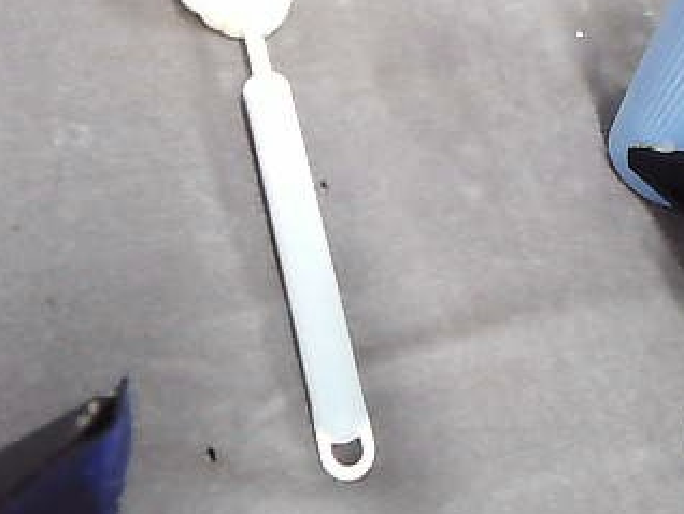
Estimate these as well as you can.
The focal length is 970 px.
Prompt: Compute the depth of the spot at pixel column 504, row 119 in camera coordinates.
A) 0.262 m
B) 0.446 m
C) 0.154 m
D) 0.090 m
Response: B

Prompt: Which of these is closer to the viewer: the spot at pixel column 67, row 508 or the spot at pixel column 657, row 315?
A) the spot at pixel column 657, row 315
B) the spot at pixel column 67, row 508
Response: B

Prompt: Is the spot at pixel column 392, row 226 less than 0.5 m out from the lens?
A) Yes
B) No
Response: A

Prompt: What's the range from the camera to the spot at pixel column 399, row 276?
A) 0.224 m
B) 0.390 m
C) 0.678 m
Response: B

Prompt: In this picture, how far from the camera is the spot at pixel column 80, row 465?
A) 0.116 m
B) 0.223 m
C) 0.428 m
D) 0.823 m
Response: A

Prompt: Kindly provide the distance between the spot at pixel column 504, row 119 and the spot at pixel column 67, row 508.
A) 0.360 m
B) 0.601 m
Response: A

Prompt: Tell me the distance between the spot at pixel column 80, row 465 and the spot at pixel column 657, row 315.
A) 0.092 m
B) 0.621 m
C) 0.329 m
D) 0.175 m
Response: C

